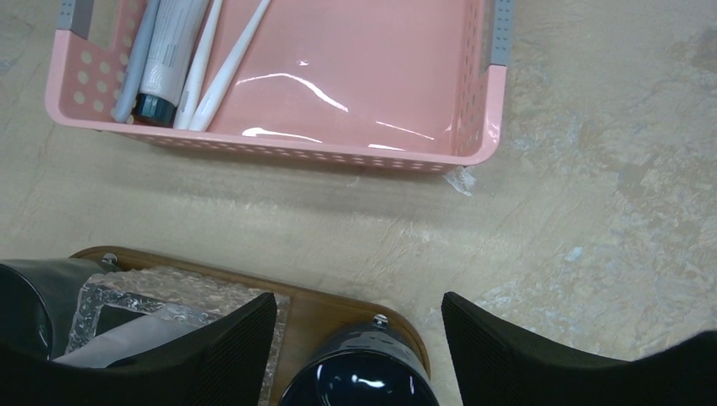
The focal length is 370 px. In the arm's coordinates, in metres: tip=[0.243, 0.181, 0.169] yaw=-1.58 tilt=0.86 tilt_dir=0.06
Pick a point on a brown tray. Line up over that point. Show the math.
Brown tray: at (322, 312)
Where the gripper would land: (374, 275)
Offset right in the image ≈ -0.038 m
Offset up in the image ≈ -0.027 m
Image right, in the arm's axes = (cos(yaw), sin(yaw)) = (cos(-1.58), sin(-1.58)) = (-0.009, -1.000)
Image up, in the arm's axes = (-sin(yaw), cos(yaw)) = (1.000, -0.009)
Move = offset right × image right + offset up × image up = -0.038 × (-0.009, -1.000) + (-0.027) × (1.000, -0.009) = (-0.027, 0.038) m
Target = tip + move = (0.243, 0.181) + (-0.027, 0.038) = (0.216, 0.219) m
Length of the move = √((-0.027)² + 0.038²) = 0.047 m
Lined up to begin with (within 0.02 m)? 0.047 ≥ 0.02, so no
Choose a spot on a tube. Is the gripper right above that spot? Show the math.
Tube: at (180, 16)
Where the gripper would land: (374, 275)
Offset right in the image ≈ -0.159 m
Offset up in the image ≈ 0.213 m
Image right, in the arm's axes = (cos(yaw), sin(yaw)) = (cos(-1.58), sin(-1.58)) = (-0.009, -1.000)
Image up, in the arm's axes = (-sin(yaw), cos(yaw)) = (1.000, -0.009)
Move = offset right × image right + offset up × image up = -0.159 × (-0.009, -1.000) + 0.213 × (1.000, -0.009) = (0.214, 0.157) m
Target = tip + move = (0.243, 0.181) + (0.214, 0.157) = (0.457, 0.338) m
Length of the move = √(0.214² + 0.157²) = 0.265 m
Lined up (within 0.02 m)? 0.265 ≥ 0.02, so no
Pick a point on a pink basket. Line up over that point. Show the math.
Pink basket: at (369, 86)
Where the gripper would land: (374, 275)
Offset right in the image ≈ -0.002 m
Offset up in the image ≈ 0.159 m
Image right, in the arm's axes = (cos(yaw), sin(yaw)) = (cos(-1.58), sin(-1.58)) = (-0.009, -1.000)
Image up, in the arm's axes = (-sin(yaw), cos(yaw)) = (1.000, -0.009)
Move = offset right × image right + offset up × image up = -0.002 × (-0.009, -1.000) + 0.159 × (1.000, -0.009) = (0.159, 0.001) m
Target = tip + move = (0.243, 0.181) + (0.159, 0.001) = (0.402, 0.182) m
Length of the move = √(0.159² + 0.001²) = 0.159 m
Lined up to begin with (within 0.02 m)? 0.159 ≥ 0.02, so no
